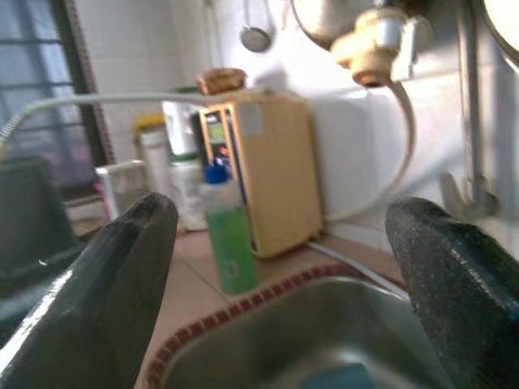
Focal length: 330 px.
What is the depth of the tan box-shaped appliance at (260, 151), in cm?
56.5
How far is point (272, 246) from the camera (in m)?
0.57
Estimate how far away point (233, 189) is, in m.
0.48
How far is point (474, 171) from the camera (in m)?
0.37
